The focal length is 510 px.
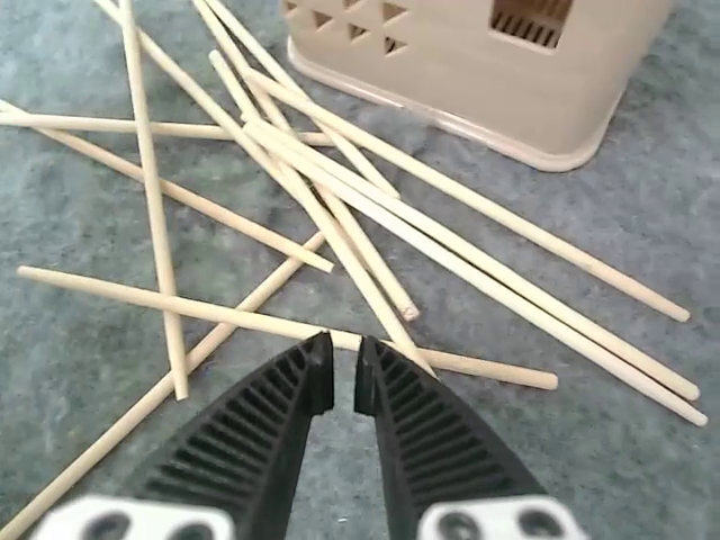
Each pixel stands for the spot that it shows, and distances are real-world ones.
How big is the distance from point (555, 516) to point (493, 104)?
6.03 inches

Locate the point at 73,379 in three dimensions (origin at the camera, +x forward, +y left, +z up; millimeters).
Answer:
(187, 109, -40)

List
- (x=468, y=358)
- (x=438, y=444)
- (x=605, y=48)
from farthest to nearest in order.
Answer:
(x=468, y=358)
(x=605, y=48)
(x=438, y=444)

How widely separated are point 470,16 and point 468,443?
131 millimetres

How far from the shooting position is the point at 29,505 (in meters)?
0.169

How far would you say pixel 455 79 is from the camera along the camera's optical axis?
19.0 centimetres

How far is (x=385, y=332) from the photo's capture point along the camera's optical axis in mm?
185

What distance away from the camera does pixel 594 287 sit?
18.6 centimetres

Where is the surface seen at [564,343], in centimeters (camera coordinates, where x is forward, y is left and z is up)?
(18.1, -6.8, -2.6)

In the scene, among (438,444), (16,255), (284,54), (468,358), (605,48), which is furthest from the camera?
(284,54)

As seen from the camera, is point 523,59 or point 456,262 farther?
point 456,262

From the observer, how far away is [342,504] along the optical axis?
0.548 feet

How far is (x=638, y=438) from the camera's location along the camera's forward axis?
6.62 inches

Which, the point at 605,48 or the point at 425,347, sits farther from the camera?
the point at 425,347

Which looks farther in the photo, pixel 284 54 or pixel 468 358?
pixel 284 54

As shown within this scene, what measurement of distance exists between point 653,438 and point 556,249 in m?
0.071

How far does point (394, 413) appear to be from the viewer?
0.338 ft

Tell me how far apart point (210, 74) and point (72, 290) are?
0.112 metres

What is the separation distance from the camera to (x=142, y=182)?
0.213m

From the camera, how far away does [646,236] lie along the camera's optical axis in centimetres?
19.2

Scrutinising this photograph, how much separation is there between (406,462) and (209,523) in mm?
34

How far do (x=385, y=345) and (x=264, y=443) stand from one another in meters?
0.044

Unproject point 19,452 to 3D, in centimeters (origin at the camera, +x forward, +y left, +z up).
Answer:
(17.9, 12.4, -6.4)
